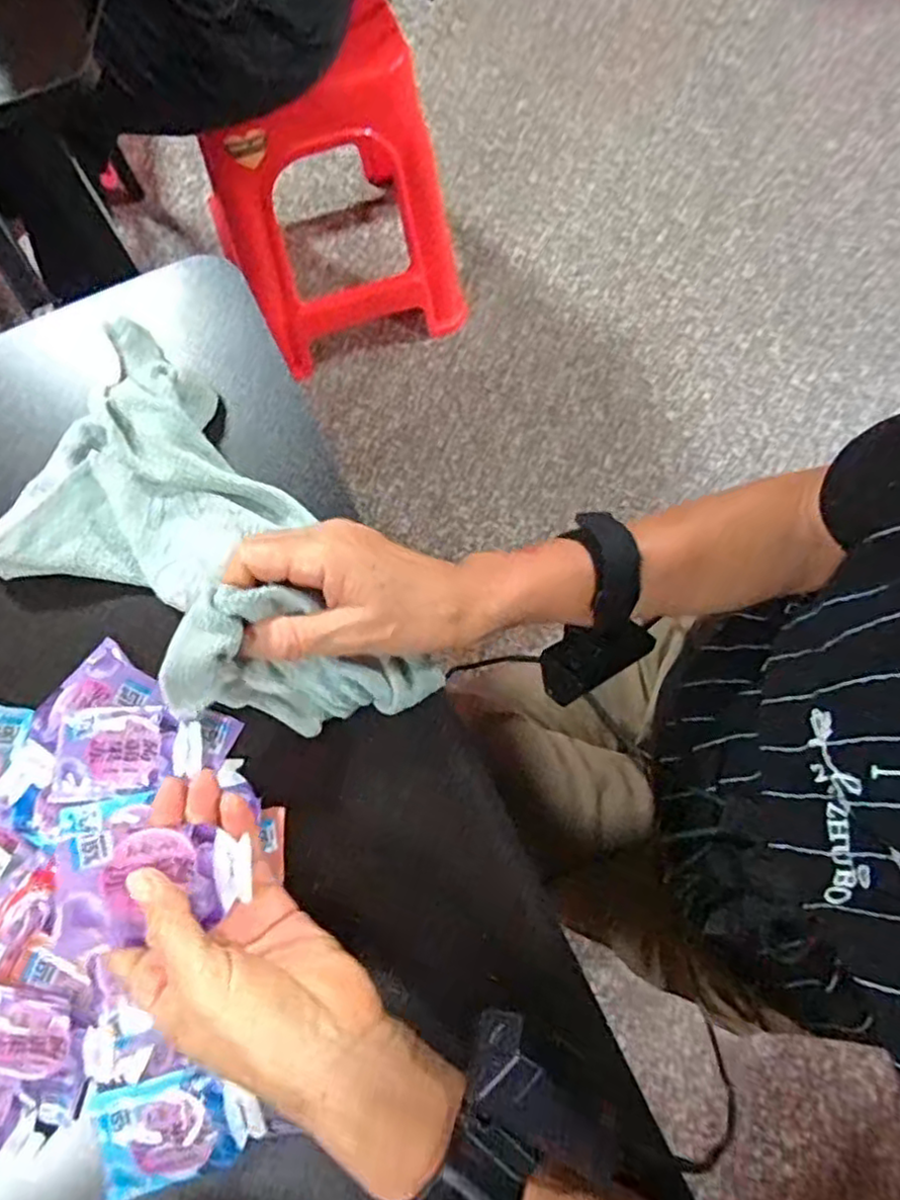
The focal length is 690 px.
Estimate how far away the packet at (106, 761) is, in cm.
36.5
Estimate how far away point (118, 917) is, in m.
0.288
